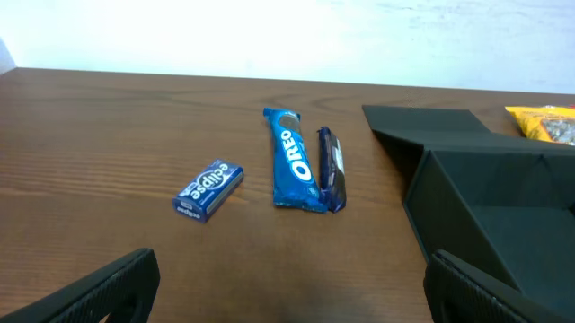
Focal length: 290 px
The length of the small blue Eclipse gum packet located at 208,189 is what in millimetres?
79 mm
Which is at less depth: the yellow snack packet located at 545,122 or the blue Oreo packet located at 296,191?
the blue Oreo packet
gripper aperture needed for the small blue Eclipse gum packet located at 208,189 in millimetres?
40 mm
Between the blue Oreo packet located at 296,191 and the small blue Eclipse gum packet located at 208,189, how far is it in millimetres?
92 mm
